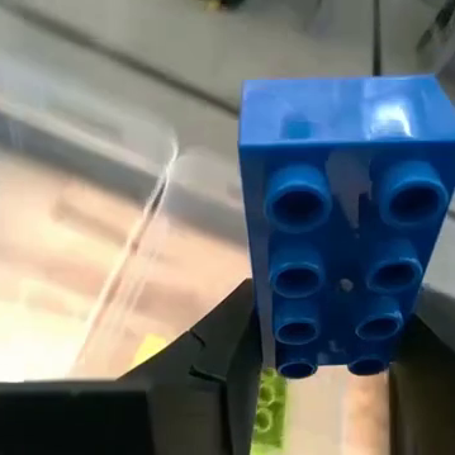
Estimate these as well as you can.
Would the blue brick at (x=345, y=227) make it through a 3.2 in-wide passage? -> yes
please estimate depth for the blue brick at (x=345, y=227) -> 70 mm
